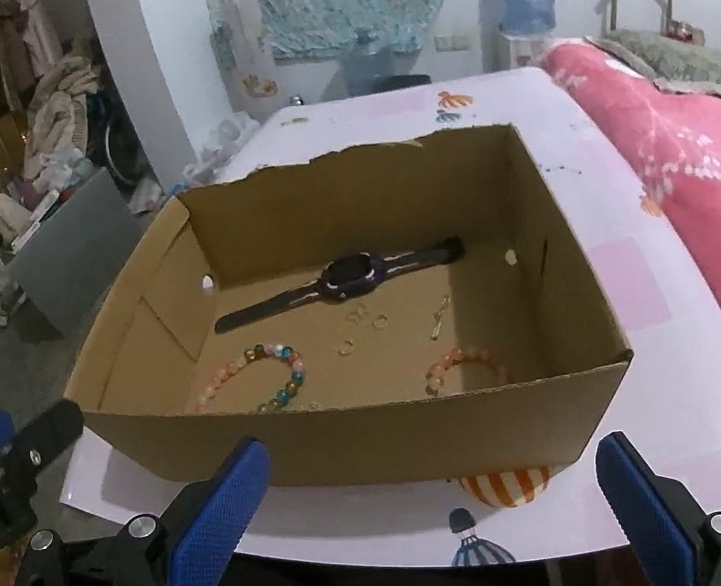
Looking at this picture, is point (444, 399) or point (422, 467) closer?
point (444, 399)

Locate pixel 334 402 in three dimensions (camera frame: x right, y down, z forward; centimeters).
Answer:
(-2.0, 7.5, 27.4)

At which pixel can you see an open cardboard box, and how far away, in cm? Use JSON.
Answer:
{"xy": [358, 443], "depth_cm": 17.4}

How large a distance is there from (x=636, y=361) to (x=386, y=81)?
183.3 cm

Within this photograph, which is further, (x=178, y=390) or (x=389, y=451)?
(x=178, y=390)

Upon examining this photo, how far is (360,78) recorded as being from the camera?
1.791m

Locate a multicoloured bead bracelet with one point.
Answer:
(265, 374)

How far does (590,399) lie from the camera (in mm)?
142

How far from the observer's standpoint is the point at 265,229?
354mm

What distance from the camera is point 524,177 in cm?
25.5

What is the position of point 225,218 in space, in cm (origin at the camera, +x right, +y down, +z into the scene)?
(-12.3, -6.7, 34.9)

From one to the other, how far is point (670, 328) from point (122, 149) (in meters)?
2.285

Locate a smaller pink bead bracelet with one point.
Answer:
[464, 367]

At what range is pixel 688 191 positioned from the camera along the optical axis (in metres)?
0.295

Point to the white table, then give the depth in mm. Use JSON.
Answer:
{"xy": [656, 291], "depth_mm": 247}

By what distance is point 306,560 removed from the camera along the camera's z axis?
204mm

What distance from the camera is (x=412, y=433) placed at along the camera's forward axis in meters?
0.163

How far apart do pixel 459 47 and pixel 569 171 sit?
5.728ft

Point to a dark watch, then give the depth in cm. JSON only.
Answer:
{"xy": [351, 278], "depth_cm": 33.6}

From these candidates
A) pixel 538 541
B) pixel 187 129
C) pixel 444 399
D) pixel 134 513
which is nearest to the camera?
pixel 444 399

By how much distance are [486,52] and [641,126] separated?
1686 millimetres

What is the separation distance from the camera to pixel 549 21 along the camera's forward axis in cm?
138.8
